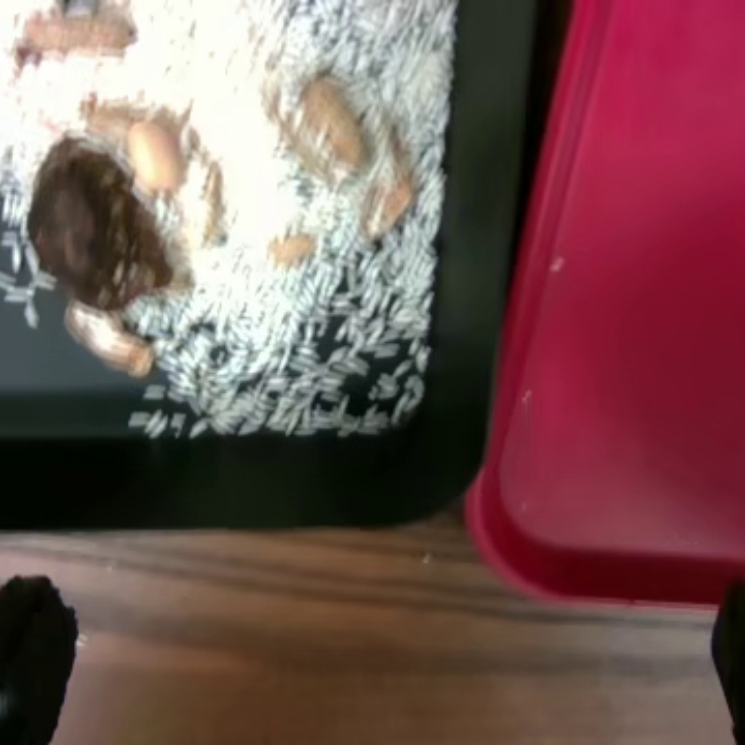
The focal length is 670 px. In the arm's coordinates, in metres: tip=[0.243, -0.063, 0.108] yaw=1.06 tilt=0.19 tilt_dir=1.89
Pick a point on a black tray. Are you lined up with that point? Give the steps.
Black tray: pixel (50, 477)
Where the gripper would land: (342, 366)
Offset right in the picture ≈ -0.084 m
Offset up in the picture ≈ -0.025 m
Picture right, in the arm's axes = (cos(yaw), sin(yaw)) = (cos(1.06), sin(1.06)) = (0.489, 0.872)
Picture up, in the arm's axes = (-sin(yaw), cos(yaw)) = (-0.872, 0.489)
Move = offset right * picture right + offset up * picture up = -0.084 * (0.489, 0.872) + (-0.025) * (-0.872, 0.489) = (-0.019, -0.085) m
New position = tip + move = (0.243, -0.063) + (-0.019, -0.085) = (0.224, -0.148) m
Length of the move = sqrt((-0.019)^2 + (-0.085)^2) = 0.087 m
Lined up (within 0.02 m)? 0.087 >= 0.02, so no
